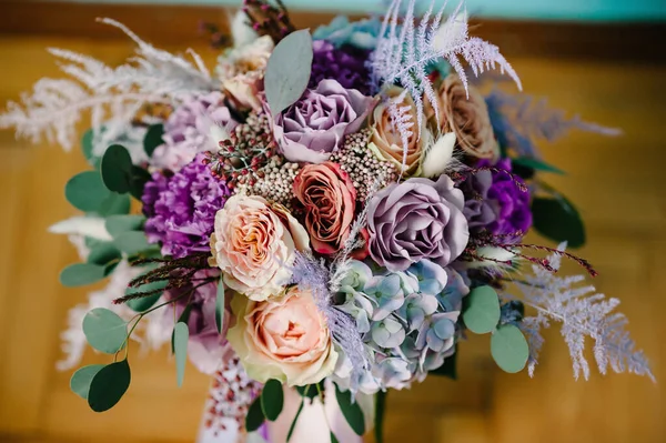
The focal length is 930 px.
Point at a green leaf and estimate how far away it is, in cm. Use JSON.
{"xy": [289, 70], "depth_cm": 58.9}
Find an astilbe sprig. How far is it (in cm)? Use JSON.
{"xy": [578, 322], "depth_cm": 57.2}
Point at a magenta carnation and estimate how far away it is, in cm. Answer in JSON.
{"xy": [183, 208], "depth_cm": 59.7}
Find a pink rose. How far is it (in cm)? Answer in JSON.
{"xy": [283, 339], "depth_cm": 59.0}
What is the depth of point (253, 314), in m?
0.597
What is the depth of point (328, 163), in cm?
57.6
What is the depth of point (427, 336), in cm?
58.5
